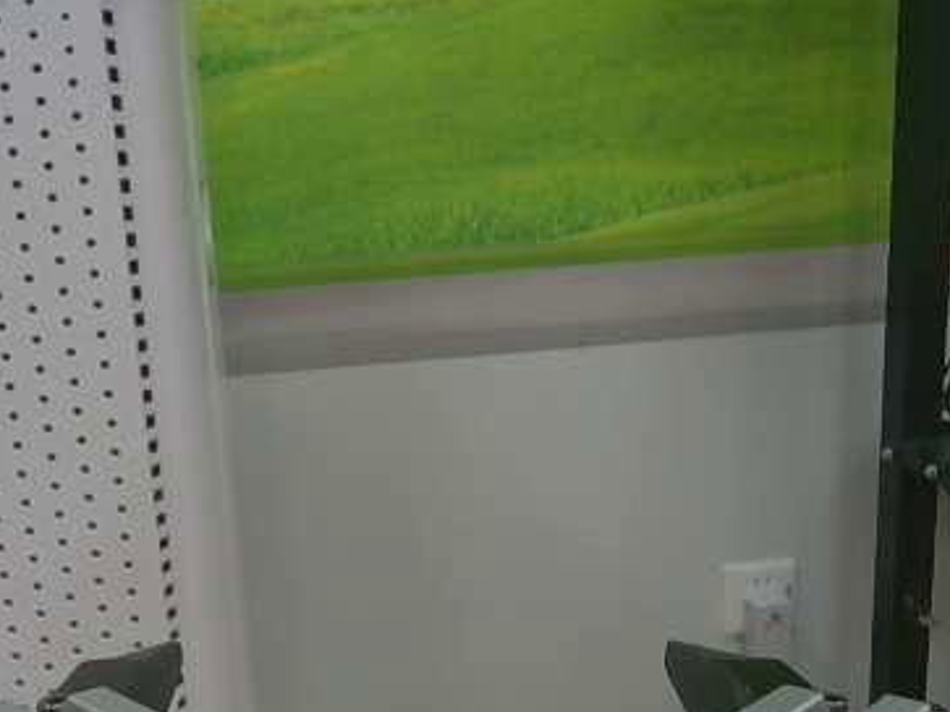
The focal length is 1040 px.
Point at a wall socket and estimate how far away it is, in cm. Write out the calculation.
Location: (762, 587)
Edges: (723, 609), (796, 609)
Apparent size = 796 − 723 = 73 px
Actual size ≈ 7.6 cm
Depth = focal length × actual size / apparent size = 1040 × 7.6 / 73 = 108.3 cm
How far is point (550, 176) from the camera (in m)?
1.04
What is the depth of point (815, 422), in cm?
111.6
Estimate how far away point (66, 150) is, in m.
0.53
